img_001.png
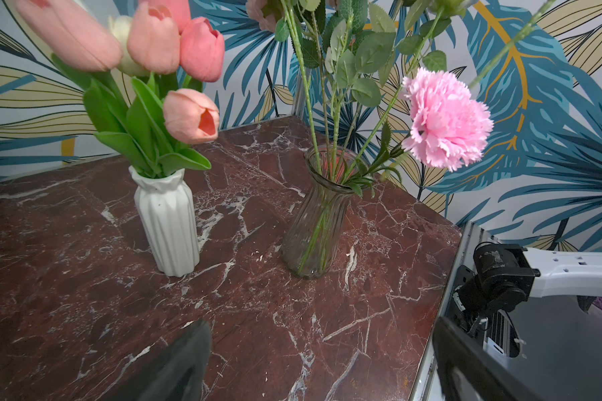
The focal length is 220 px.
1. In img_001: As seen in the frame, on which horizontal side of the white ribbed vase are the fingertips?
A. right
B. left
A
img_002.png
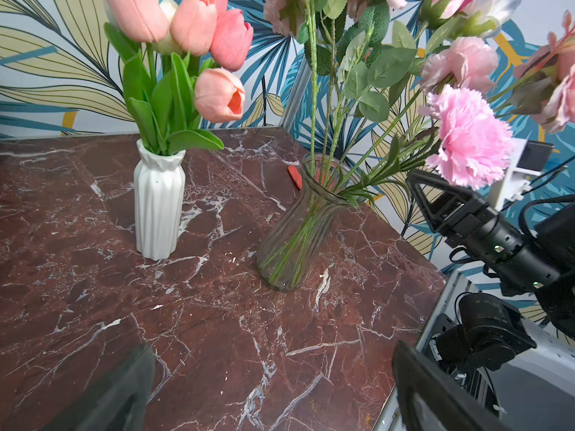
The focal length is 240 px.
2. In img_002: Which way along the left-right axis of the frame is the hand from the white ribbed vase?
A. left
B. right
B
